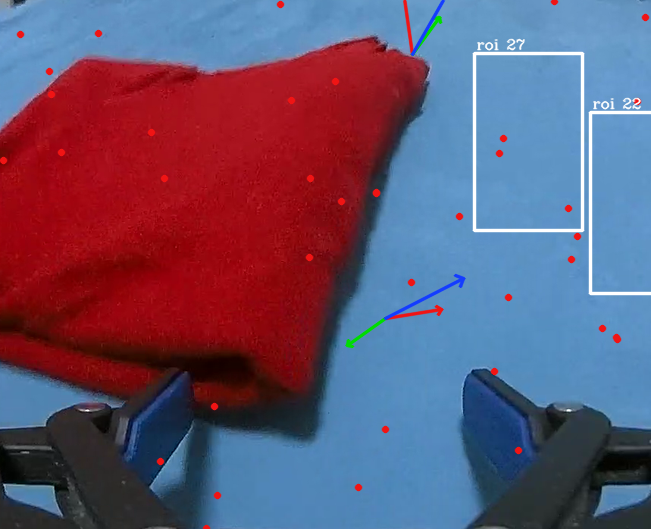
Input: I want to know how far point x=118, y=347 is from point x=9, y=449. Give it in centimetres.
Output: Looks like 9.2 cm.
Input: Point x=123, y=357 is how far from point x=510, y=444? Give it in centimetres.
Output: roughly 12.5 cm
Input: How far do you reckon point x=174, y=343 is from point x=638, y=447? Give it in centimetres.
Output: Just about 12.8 cm.
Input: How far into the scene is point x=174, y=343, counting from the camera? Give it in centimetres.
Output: I'd estimate 16.4 cm.
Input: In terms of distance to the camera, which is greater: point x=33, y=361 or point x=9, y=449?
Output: I think point x=33, y=361.
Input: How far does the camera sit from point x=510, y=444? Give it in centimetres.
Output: Approximately 10.7 cm.
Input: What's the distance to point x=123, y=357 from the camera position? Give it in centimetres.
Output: Maybe 17.6 cm.
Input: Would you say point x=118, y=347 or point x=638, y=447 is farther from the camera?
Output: The more distant is point x=118, y=347.
